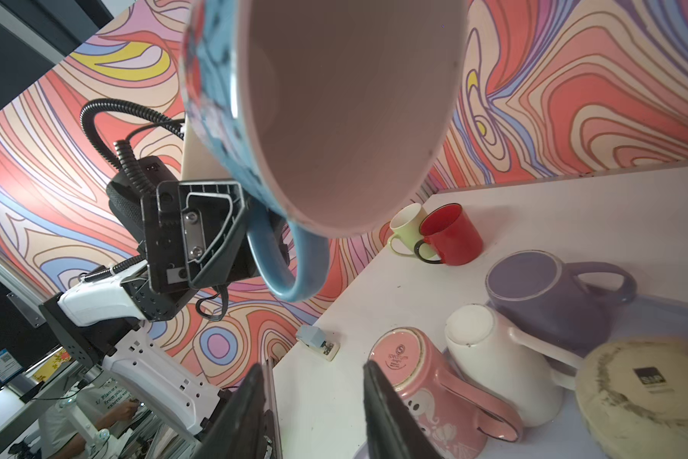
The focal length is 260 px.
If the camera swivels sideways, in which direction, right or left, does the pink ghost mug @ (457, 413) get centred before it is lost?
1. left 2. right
2. right

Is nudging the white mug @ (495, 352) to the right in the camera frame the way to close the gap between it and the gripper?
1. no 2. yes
1. no

